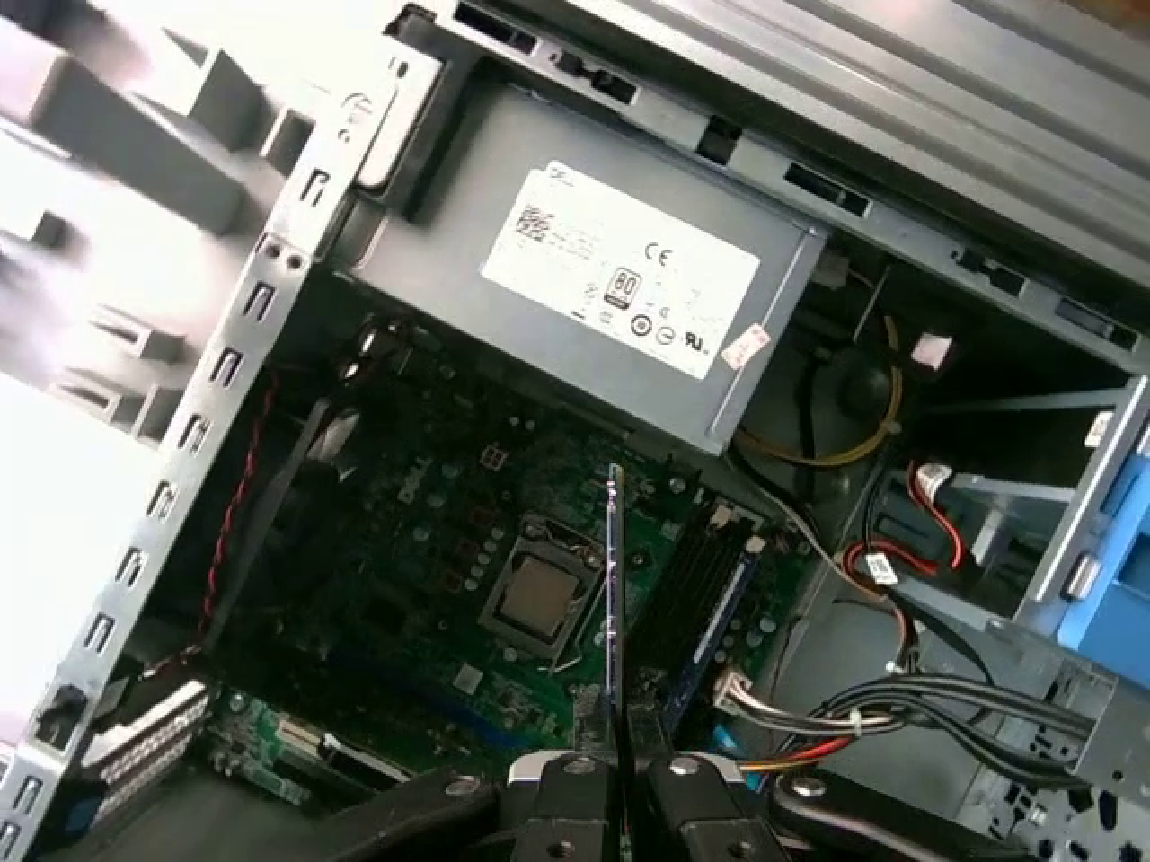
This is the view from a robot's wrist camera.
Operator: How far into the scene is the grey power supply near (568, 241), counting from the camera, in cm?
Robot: About 22.4 cm
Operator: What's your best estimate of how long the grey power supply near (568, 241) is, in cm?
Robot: About 11.9 cm
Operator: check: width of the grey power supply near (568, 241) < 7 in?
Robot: Yes
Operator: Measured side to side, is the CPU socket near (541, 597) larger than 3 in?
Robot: No
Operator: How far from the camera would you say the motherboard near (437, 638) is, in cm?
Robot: About 36.7 cm
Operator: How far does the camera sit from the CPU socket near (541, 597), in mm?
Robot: About 361 mm
